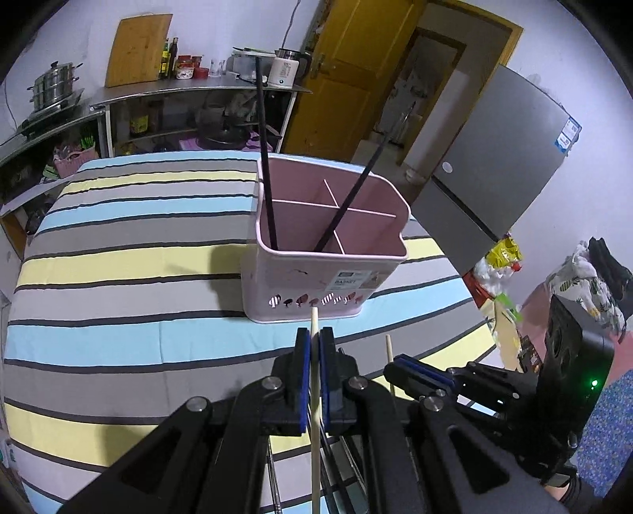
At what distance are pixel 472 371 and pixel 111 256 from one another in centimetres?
39.6

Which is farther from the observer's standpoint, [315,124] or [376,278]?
[315,124]

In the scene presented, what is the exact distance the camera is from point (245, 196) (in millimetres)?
365

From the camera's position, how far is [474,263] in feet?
3.412

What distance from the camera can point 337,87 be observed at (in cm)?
130.3

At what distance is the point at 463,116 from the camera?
1.890 meters

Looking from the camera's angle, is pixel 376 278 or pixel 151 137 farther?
pixel 151 137

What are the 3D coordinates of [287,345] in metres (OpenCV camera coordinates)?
(-0.027, 0.076, 0.244)

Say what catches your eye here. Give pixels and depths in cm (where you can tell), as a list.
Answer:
- metal counter (190, 88): 73.7 cm
- wooden chopstick (315, 395)
- pink utensil basket (312, 272): 20.4 cm
- grey fridge (503, 166): 77.0 cm
- striped tablecloth (118, 276): 21.5 cm

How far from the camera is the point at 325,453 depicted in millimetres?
184

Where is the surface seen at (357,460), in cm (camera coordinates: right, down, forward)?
(4.4, 18.7, 18.5)

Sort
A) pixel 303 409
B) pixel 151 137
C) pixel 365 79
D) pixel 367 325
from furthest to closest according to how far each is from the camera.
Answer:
pixel 365 79 → pixel 151 137 → pixel 367 325 → pixel 303 409

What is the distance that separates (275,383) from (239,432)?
2.5 centimetres

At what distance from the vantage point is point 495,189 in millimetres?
842

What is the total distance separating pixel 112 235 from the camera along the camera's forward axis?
0.240 meters

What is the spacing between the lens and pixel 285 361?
9.5cm

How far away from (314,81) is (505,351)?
69.00 inches

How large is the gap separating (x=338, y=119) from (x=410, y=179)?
128.7 cm
